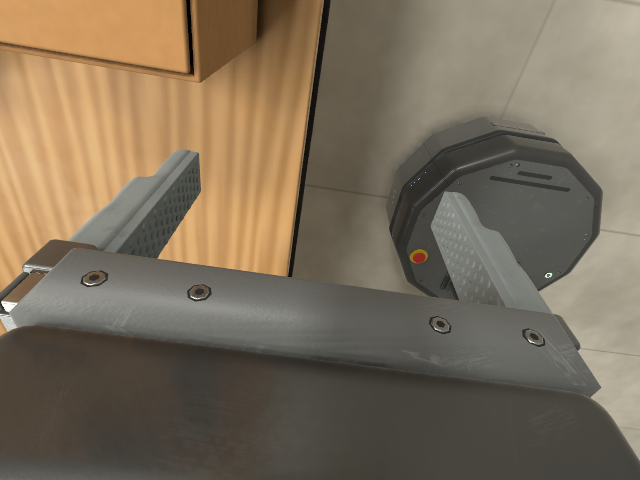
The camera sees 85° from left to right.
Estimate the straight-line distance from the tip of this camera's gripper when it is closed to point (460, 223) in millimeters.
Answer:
62

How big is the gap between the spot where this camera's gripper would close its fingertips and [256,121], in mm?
131

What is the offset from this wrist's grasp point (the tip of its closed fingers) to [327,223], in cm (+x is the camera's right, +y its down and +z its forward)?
(2.6, -3.5, 105.1)

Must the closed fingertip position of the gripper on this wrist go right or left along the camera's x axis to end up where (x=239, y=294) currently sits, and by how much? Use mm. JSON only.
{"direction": "left", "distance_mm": 17}

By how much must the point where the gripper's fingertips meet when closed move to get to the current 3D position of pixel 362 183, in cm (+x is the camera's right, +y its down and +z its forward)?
(13.6, -15.8, 95.7)

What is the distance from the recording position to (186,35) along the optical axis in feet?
0.41

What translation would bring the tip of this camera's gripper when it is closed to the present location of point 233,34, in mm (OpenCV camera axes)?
(-43, -79, 11)

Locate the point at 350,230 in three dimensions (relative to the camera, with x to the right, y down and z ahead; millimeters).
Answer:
(107, -33, 1228)

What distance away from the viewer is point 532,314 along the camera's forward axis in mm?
81

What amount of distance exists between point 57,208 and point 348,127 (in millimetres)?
824

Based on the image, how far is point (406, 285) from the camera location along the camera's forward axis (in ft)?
4.50

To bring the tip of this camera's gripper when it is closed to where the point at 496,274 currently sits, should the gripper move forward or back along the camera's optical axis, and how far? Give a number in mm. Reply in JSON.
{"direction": "back", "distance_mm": 49}

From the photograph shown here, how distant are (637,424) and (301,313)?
2.74 metres

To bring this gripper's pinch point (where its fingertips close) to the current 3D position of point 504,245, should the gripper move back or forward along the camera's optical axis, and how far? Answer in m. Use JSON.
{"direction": "back", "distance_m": 0.034}

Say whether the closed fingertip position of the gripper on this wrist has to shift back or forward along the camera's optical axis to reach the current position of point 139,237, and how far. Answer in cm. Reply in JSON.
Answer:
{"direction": "back", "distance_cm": 5.5}

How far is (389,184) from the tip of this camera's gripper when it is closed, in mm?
993

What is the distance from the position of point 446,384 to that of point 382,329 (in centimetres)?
1.5

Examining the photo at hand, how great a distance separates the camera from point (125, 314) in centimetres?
6.4

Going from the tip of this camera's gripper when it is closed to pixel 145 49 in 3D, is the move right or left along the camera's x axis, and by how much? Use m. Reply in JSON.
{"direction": "left", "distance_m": 0.064}

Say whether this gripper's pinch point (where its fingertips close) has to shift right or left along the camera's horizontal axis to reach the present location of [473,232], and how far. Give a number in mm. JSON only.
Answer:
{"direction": "right", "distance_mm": 58}
